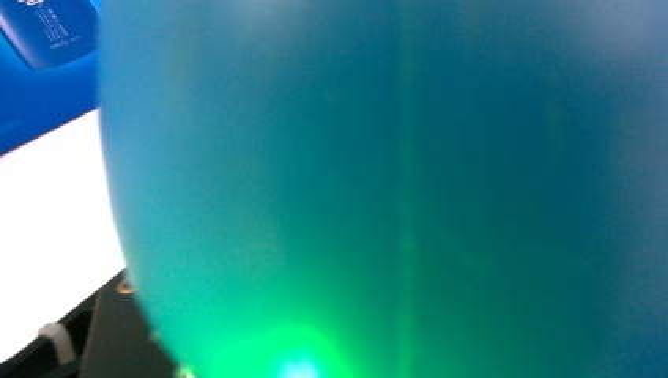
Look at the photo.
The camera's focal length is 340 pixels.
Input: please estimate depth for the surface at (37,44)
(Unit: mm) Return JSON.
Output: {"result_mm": 275}
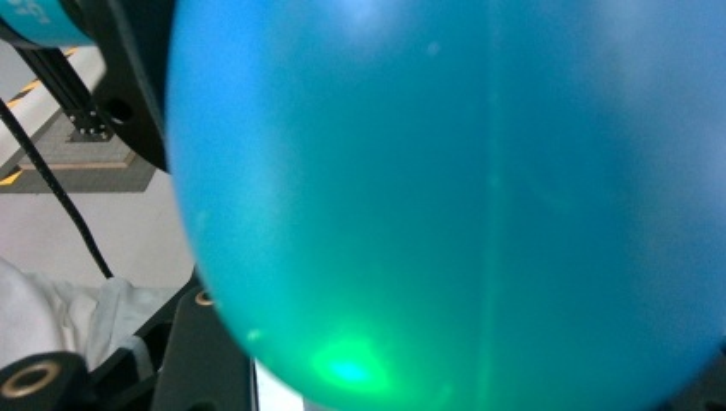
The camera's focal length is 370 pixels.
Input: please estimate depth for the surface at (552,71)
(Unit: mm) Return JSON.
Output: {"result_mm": 47}
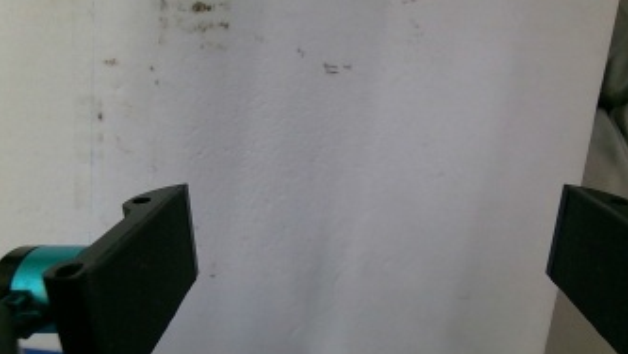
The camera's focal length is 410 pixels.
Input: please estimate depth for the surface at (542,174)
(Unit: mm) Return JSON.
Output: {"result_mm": 242}
